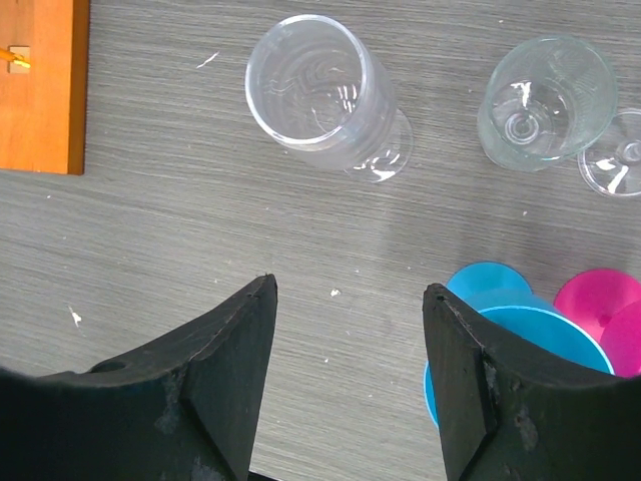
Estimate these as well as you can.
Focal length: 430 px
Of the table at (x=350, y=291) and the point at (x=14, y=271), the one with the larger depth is the point at (x=14, y=271).
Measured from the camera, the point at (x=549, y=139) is 0.233 m away.
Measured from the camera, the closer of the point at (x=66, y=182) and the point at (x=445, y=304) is the point at (x=445, y=304).
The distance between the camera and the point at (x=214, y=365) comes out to 0.087 m.
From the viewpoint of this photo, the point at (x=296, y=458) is 0.405 m away.
